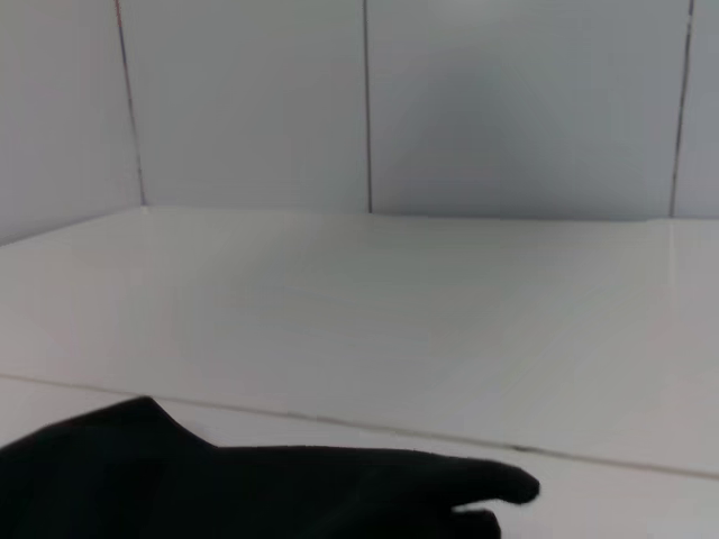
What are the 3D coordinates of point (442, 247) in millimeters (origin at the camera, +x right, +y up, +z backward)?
(89, 28, -797)

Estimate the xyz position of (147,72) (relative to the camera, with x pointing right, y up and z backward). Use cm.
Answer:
(-34.0, 31.1, -107.0)

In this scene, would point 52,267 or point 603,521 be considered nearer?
point 603,521

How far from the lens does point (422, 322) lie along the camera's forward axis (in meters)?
0.558

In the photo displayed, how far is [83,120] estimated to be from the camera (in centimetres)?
102.8

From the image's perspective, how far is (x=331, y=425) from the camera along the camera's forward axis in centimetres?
39.8

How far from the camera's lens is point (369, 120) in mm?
960

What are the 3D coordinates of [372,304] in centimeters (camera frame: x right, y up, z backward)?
(0.6, -3.0, -60.9)

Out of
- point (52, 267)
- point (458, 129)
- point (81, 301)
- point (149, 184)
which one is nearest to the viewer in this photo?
point (81, 301)

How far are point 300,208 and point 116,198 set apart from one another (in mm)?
306

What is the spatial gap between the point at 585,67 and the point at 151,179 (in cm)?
69.2

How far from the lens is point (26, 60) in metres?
0.932

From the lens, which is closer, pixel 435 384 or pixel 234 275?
pixel 435 384

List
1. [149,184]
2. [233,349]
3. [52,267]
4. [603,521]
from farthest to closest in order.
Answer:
[149,184]
[52,267]
[233,349]
[603,521]

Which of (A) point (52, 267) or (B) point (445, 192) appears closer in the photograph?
(A) point (52, 267)

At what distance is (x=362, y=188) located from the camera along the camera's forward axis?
994mm

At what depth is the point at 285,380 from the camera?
462mm

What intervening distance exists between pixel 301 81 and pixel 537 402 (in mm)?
695

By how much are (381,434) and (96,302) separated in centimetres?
38.3

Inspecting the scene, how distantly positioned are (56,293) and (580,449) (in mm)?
541

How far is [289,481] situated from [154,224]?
75.1cm

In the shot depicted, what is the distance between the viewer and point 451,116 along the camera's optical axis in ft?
3.011

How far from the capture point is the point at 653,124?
2.747 feet
